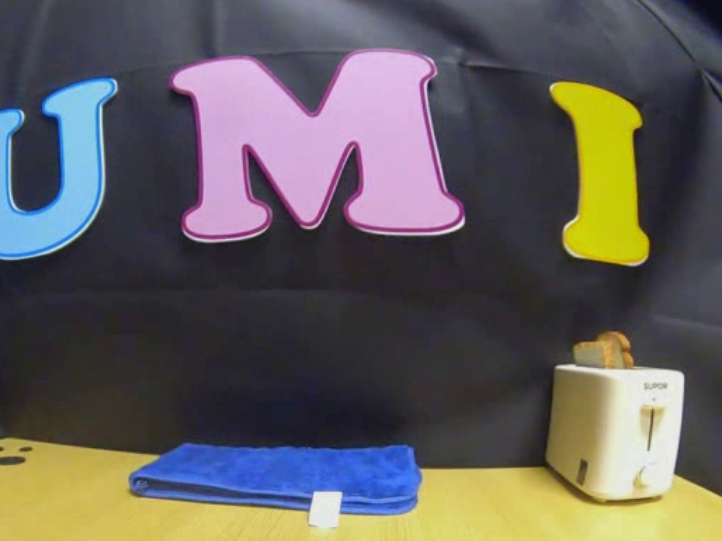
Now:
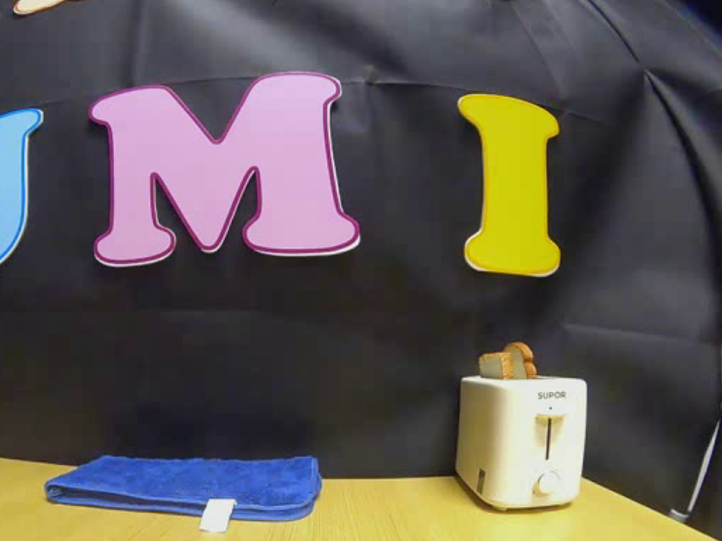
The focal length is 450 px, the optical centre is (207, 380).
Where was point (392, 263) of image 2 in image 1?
[494, 247]
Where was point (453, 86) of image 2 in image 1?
[541, 73]
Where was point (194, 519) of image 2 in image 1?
[299, 513]
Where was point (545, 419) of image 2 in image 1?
[649, 410]
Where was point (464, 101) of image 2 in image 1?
[555, 88]
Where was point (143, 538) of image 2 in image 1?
[251, 535]
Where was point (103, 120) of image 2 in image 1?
[186, 89]
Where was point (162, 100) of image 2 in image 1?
[250, 71]
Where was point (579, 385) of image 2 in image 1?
[677, 377]
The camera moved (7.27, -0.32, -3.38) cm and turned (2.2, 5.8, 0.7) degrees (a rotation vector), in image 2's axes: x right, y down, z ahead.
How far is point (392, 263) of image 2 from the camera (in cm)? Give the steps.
In image 1: (494, 247)
Lens distortion: too large to triangulate
Estimated depth ≈ 56.2 cm
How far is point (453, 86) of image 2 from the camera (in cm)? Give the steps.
In image 1: (541, 73)
Lens distortion: too large to triangulate
Estimated depth ≈ 45.1 cm
